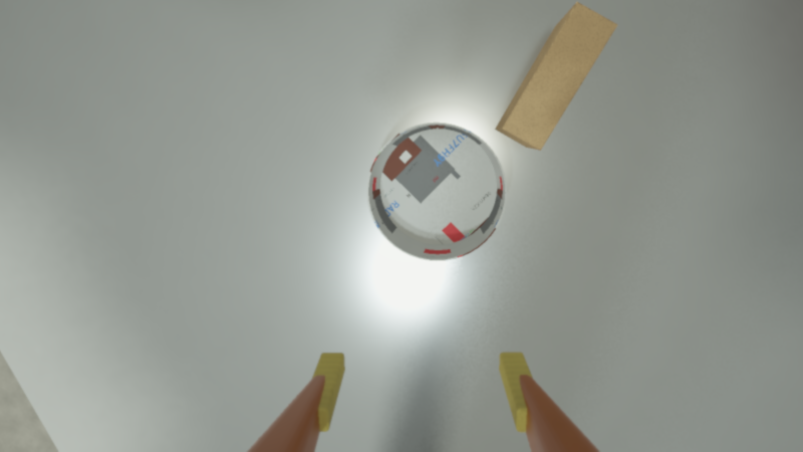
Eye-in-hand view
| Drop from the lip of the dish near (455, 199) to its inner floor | 3.4 cm |
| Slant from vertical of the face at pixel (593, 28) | 90 deg |
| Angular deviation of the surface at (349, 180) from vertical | 90 deg |
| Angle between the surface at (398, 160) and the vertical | 90 deg |
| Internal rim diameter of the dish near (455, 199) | 9.7 cm |
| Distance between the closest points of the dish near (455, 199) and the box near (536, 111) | 1.2 cm |
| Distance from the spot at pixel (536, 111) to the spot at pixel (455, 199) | 10.3 cm |
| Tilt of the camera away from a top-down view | 13 deg |
